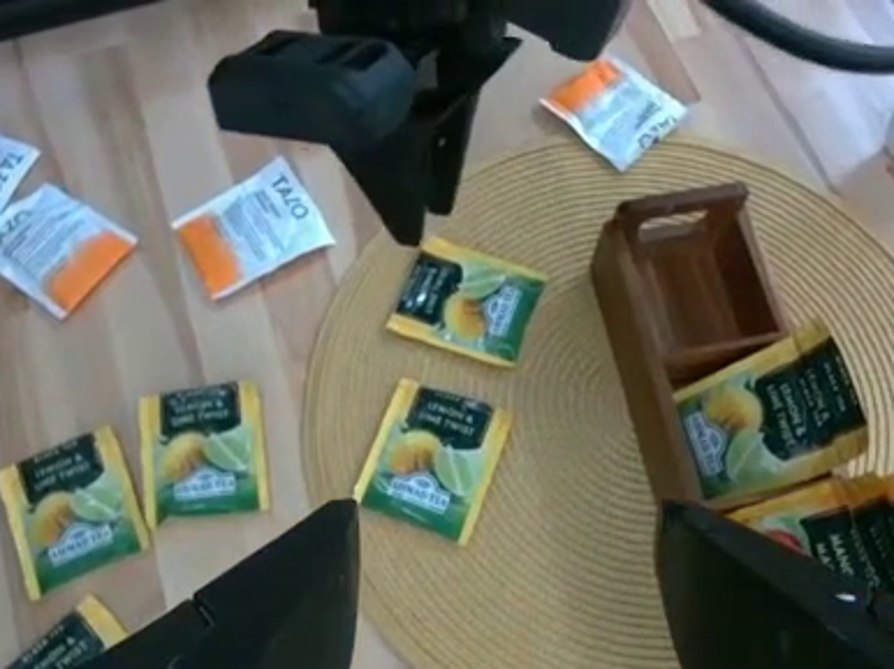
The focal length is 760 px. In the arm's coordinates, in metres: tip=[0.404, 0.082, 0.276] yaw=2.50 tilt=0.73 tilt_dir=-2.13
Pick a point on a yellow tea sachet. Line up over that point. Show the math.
Yellow tea sachet: pixel (443, 431)
Where the gripper would land: (513, 652)
Error right in the picture ≈ -0.035 m
Error up in the picture ≈ 0.114 m
Picture right, in the arm's axes = (cos(yaw), sin(yaw)) = (cos(2.50), sin(2.50)) = (-0.801, 0.598)
Picture up, in the arm's axes = (-sin(yaw), cos(yaw)) = (-0.598, -0.801)
Move = error right × picture right + error up × picture up = -0.035 × (-0.801, 0.598) + 0.114 × (-0.598, -0.801) = (-0.040, -0.112) m
New position = tip + move = (0.404, 0.082) + (-0.040, -0.112) = (0.364, -0.030) m
Distance to move = √((-0.040)² + (-0.112)²) = 0.119 m
Already lined up (within 0.02 m)? 0.119 ≥ 0.02, so no
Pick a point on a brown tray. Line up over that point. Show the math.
Brown tray: pixel (691, 311)
Where the gripper would land: (513, 652)
Error right in the picture ≈ 0.105 m
Error up in the picture ≈ 0.184 m
Picture right, in the arm's axes = (cos(yaw), sin(yaw)) = (cos(2.50), sin(2.50)) = (-0.801, 0.598)
Picture up, in the arm's axes = (-sin(yaw), cos(yaw)) = (-0.598, -0.801)
Move = error right × picture right + error up × picture up = 0.105 × (-0.801, 0.598) + 0.184 × (-0.598, -0.801) = (-0.194, -0.085) m
New position = tip + move = (0.404, 0.082) + (-0.194, -0.085) = (0.210, -0.003) m
Distance to move = √((-0.194)² + (-0.085)²) = 0.212 m
Already lined up (within 0.02 m)? 0.212 ≥ 0.02, so no
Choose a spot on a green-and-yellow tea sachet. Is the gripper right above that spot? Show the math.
Green-and-yellow tea sachet: pixel (469, 297)
Where the gripper would land: (513, 652)
Error right in the picture ≈ -0.021 m
Error up in the picture ≈ 0.195 m
Picture right, in the arm's axes = (cos(yaw), sin(yaw)) = (cos(2.50), sin(2.50)) = (-0.801, 0.598)
Picture up, in the arm's axes = (-sin(yaw), cos(yaw)) = (-0.598, -0.801)
Move = error right × picture right + error up × picture up = -0.021 × (-0.801, 0.598) + 0.195 × (-0.598, -0.801) = (-0.100, -0.169) m
New position = tip + move = (0.404, 0.082) + (-0.100, -0.169) = (0.304, -0.087) m
Distance to move = √((-0.100)² + (-0.169)²) = 0.196 m
Lined up (within 0.02 m)? 0.196 ≥ 0.02, so no
